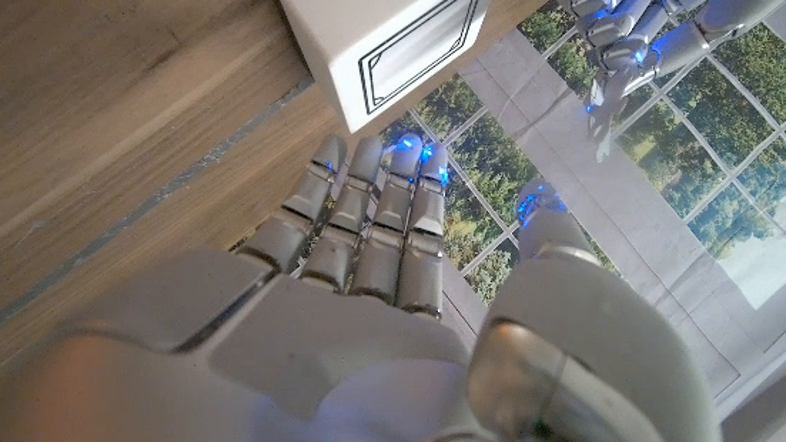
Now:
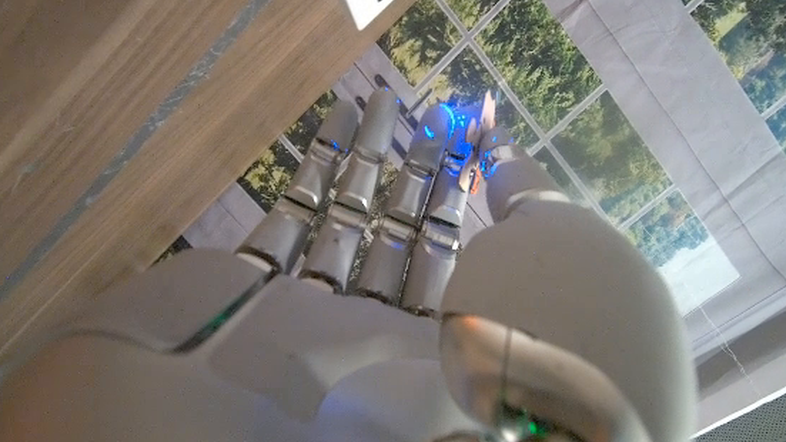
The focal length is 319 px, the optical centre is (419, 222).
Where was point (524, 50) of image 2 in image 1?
[486, 159]
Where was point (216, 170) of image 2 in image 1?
[202, 244]
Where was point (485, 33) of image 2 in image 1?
[455, 144]
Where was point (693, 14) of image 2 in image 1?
[616, 141]
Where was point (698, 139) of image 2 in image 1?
[636, 237]
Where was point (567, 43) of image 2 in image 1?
[520, 156]
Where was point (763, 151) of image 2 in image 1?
[691, 250]
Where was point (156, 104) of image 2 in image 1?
[169, 179]
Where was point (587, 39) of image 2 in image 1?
[536, 154]
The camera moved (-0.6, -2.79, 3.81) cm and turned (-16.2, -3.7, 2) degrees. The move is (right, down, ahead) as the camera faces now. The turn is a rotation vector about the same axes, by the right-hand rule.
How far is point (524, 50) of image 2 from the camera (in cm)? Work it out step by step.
Same point in image 1: (486, 159)
Lens distortion: small, but non-square pixels can throw off triangulation
Depth by eye ≈ 50.1 cm
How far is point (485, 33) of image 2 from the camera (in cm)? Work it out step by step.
Same point in image 1: (455, 144)
Lens distortion: small, but non-square pixels can throw off triangulation
Depth by eye ≈ 50.0 cm
